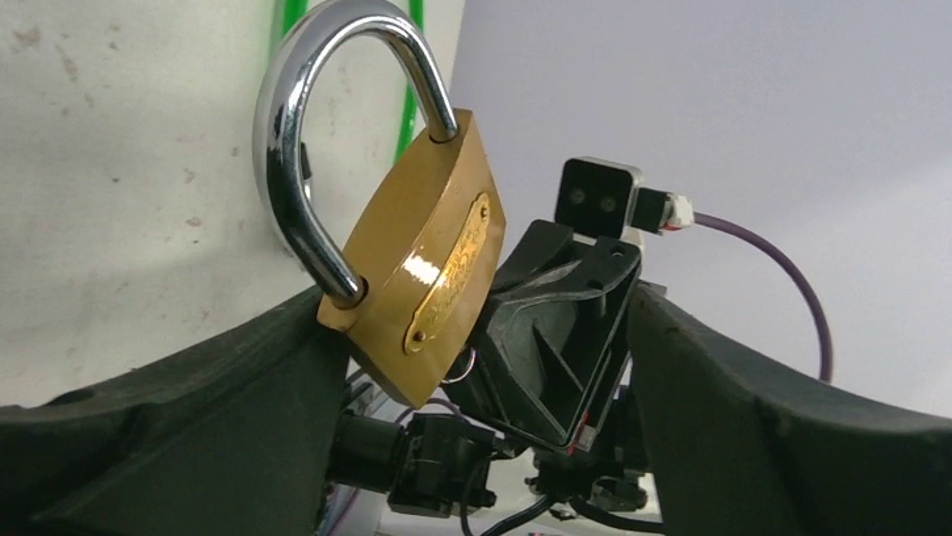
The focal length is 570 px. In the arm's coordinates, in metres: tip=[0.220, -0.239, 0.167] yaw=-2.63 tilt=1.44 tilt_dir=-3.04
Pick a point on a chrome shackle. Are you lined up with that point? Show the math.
Chrome shackle: at (351, 16)
Spot straight below the gripper: (483, 292)
Error right in the image: about 0.037 m (measured parallel to the ground, though from here the point appears left of the landing spot)
Error up in the image: about 0.061 m
Image right, in the arm's axes = (cos(yaw), sin(yaw)) = (cos(-2.63), sin(-2.63)) = (-0.872, -0.490)
Image up, in the arm's axes = (-sin(yaw), cos(yaw)) = (0.490, -0.872)
Move = error right * image right + error up * image up = 0.037 * (-0.872, -0.490) + 0.061 * (0.490, -0.872) = (-0.002, -0.071) m
Goal = tip + move = (0.220, -0.239) + (-0.002, -0.071) = (0.218, -0.310) m
Distance to move = sqrt((-0.002)^2 + (-0.071)^2) = 0.071 m
Lined up (within 0.02 m)? 0.071 >= 0.02, so no
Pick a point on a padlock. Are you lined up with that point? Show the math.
Padlock: at (405, 283)
Spot straight below the gripper: (483, 292)
Error right in the image: about -0.005 m
Error up in the image: about 0.032 m
Image right, in the arm's axes = (cos(yaw), sin(yaw)) = (cos(-2.63), sin(-2.63)) = (-0.872, -0.490)
Image up, in the arm's axes = (-sin(yaw), cos(yaw)) = (0.490, -0.872)
Move = error right * image right + error up * image up = -0.005 * (-0.872, -0.490) + 0.032 * (0.490, -0.872) = (0.020, -0.025) m
Goal = tip + move = (0.220, -0.239) + (0.020, -0.025) = (0.240, -0.264) m
Distance to move = sqrt(0.020^2 + (-0.025)^2) = 0.032 m
Lined up (within 0.02 m)? 0.032 >= 0.02, so no
